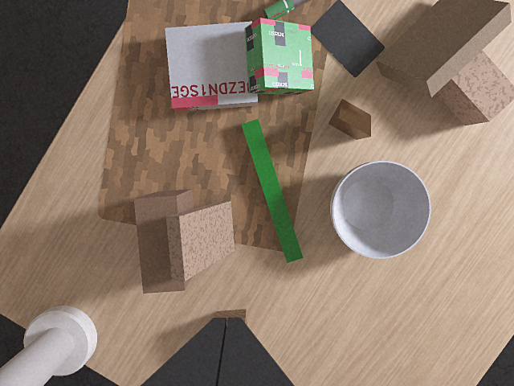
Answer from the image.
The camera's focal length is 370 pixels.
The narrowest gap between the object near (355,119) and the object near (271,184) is 85 millimetres.
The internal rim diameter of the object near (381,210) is 113 millimetres.
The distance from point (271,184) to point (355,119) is 130 millimetres.
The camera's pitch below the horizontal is 85 deg.
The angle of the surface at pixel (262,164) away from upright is 90 deg.
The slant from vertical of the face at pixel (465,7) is 40 deg.
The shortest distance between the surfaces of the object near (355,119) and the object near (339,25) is 31 millimetres.
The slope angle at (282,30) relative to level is 32 deg.
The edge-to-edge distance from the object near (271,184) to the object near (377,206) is 50 millimetres.
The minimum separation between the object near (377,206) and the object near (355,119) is 29 millimetres.
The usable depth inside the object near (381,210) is 54 millimetres.
